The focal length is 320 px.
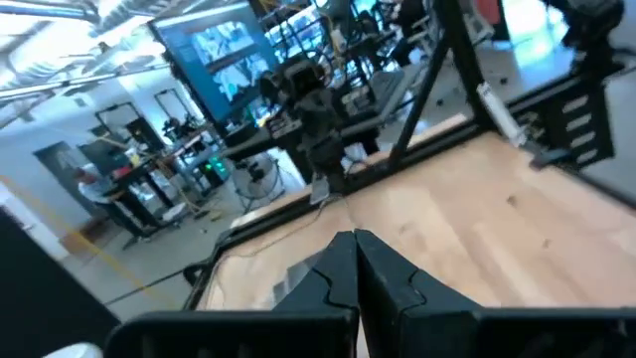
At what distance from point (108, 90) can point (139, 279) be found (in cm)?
283.9

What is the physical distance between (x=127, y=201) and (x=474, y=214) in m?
4.184

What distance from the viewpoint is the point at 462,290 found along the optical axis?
0.397 metres

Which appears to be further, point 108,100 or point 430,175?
point 108,100

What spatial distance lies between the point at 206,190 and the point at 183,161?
1.579 feet

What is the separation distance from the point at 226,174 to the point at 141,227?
48.29 inches

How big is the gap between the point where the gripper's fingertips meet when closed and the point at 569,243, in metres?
0.398

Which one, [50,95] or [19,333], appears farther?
[50,95]

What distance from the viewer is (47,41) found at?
12.383ft

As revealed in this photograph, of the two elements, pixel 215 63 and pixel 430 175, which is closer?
pixel 430 175

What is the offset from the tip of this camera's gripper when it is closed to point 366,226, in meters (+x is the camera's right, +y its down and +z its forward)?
(0.078, 0.065, 0.517)

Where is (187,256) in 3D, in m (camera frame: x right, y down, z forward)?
(-1.209, 0.664, 2.909)

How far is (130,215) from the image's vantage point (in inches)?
151.49

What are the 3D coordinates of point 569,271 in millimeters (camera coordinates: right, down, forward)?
(275, 98, 351)

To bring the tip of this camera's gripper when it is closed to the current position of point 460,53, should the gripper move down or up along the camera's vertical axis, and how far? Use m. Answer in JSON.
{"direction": "up", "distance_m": 0.267}

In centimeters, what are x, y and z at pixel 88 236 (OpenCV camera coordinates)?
(-302.0, 69.4, 415.2)

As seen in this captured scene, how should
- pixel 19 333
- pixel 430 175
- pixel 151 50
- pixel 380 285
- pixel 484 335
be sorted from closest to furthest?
1. pixel 484 335
2. pixel 380 285
3. pixel 430 175
4. pixel 19 333
5. pixel 151 50

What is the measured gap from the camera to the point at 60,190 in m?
4.031

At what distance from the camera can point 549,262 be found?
1.223 ft

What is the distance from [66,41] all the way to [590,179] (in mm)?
5177

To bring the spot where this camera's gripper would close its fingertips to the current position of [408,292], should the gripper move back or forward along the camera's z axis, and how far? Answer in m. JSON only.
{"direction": "back", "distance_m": 0.045}

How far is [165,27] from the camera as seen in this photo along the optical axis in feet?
3.399

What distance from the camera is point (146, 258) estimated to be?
337.1cm

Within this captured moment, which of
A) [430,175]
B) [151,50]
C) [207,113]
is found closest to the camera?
[430,175]

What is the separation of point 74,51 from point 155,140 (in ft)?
4.684

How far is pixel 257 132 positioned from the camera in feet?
4.260

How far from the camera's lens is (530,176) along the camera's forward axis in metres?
0.514
